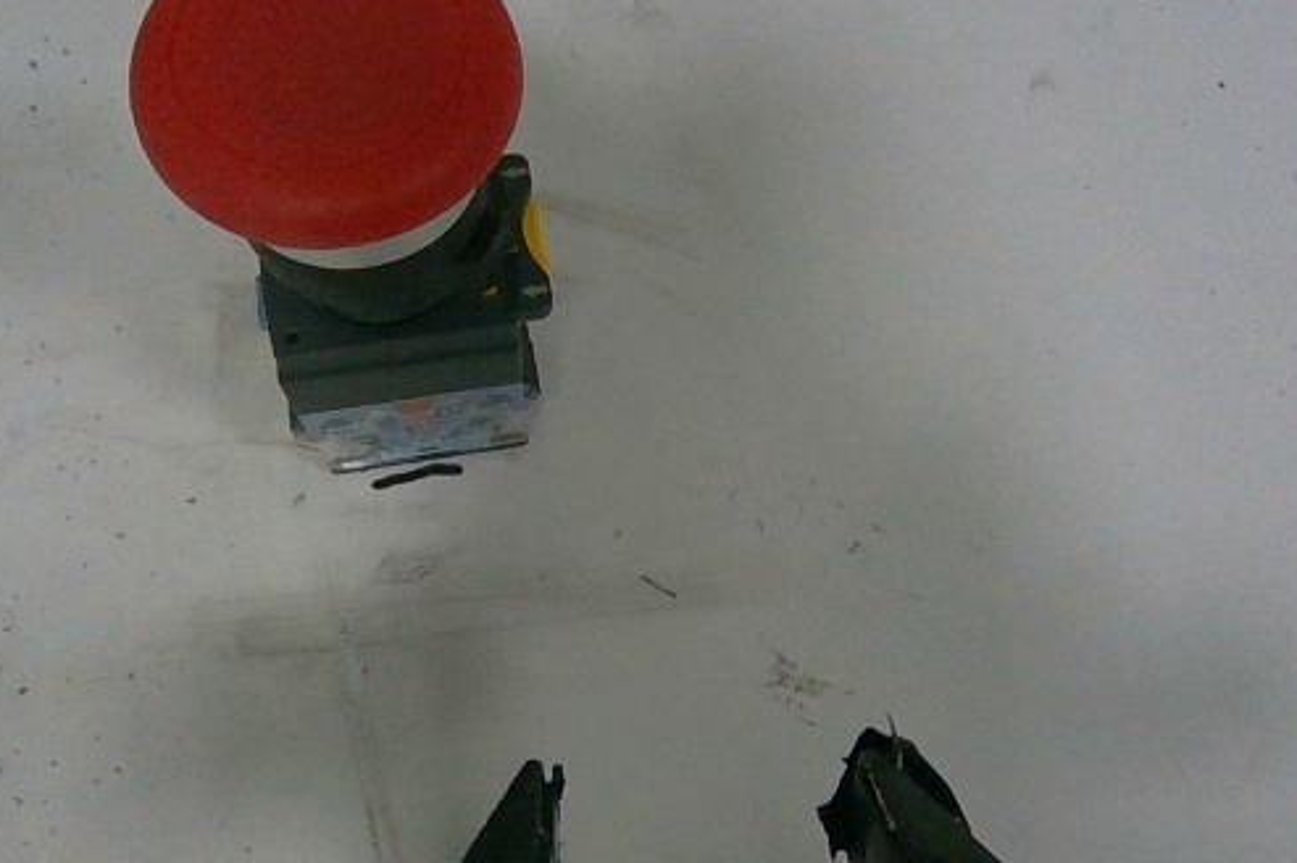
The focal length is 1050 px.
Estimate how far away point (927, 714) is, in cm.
16.3
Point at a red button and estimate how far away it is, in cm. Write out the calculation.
Position in the image: (327, 67)
Endpoints: (131, 103), (520, 55)
Apparent size = sqrt((520 - 131)**2 + (103 - 55)**2) = 392 px
Real size ~ 3.8 cm
Depth = focal length * real size / apparent size = 1050 * 3.8 / 392 = 10.2 cm
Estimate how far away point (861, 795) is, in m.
0.095
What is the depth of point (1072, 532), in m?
0.171
